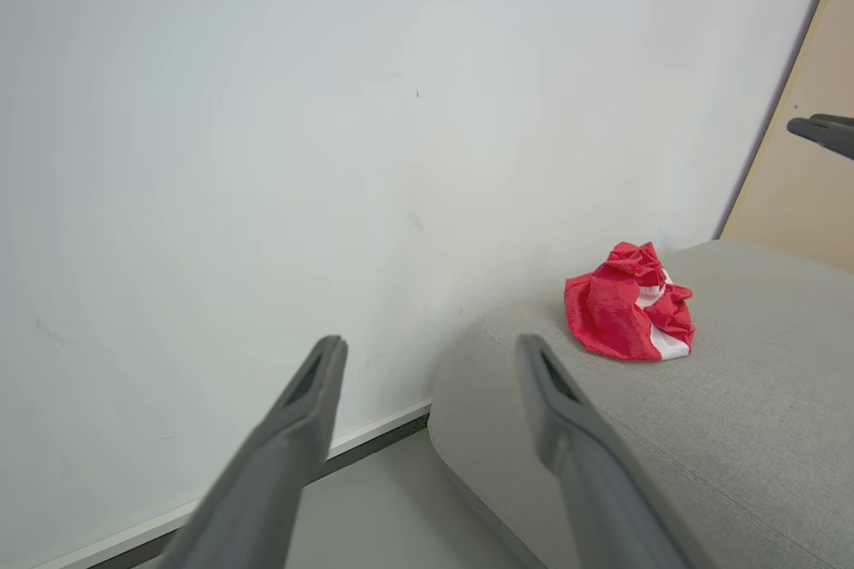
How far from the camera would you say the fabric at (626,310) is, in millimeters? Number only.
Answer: 493
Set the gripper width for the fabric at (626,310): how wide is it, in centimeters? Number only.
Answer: 14.8
